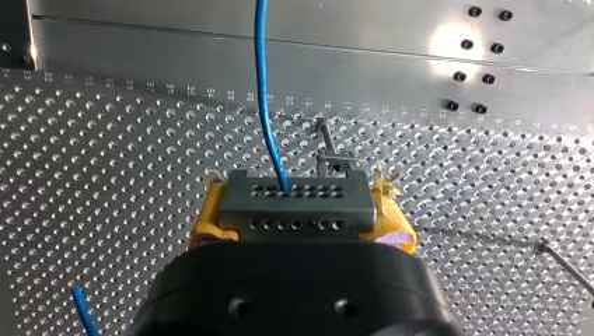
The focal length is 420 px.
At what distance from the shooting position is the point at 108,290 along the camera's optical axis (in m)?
0.537

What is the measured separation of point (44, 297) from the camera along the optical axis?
0.541 metres

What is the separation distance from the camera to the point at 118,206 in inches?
19.45

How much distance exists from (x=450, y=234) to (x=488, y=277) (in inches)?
3.53

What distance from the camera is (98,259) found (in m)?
0.520

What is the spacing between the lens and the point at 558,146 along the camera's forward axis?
49.4cm

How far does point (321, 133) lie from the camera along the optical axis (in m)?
0.478

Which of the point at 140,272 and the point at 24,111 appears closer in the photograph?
the point at 24,111

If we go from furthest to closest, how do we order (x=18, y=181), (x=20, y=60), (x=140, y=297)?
(x=140, y=297), (x=18, y=181), (x=20, y=60)

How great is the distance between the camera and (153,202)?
493 millimetres

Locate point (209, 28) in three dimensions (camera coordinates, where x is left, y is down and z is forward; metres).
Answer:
(0.089, -0.150, 0.421)

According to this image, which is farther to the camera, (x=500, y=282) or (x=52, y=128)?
(x=500, y=282)

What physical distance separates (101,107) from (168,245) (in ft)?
0.585

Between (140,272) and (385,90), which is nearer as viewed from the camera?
(385,90)

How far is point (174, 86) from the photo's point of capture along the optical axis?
44.3cm

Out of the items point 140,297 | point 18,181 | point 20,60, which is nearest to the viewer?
point 20,60

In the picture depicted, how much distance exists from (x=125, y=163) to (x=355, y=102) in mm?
265

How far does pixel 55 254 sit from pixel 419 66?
1.581 ft

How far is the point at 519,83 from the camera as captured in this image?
0.465 m

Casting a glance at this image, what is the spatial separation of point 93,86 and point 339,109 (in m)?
0.262

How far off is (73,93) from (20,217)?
0.567 ft

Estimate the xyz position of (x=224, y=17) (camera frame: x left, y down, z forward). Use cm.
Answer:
(7.3, -16.0, 41.8)

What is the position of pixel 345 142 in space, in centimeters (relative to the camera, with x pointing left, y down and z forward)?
(-5.3, -4.3, 48.2)
